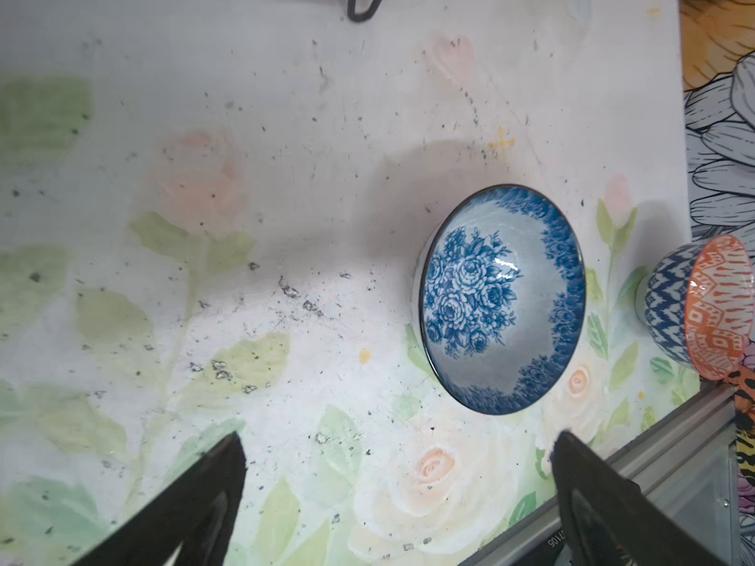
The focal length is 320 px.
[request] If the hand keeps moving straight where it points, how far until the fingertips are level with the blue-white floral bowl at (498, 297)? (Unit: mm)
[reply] Roughly 135 millimeters ahead of the tips.
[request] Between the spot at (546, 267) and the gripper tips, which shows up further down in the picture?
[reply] The gripper tips are further down in the picture.
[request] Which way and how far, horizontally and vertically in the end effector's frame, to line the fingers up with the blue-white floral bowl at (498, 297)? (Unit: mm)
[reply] Move the gripper 73 millimeters right and 30 millimeters down.
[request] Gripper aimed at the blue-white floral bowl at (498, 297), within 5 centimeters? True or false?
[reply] false
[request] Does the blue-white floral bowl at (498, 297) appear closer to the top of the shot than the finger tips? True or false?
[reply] True.
